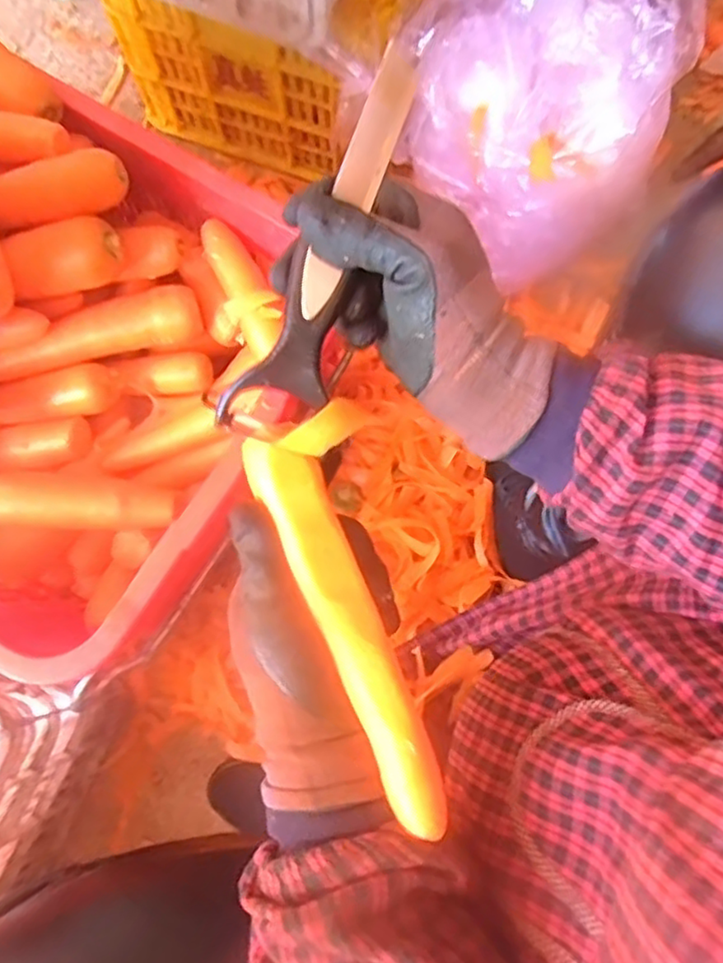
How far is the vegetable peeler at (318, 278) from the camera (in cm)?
33.6
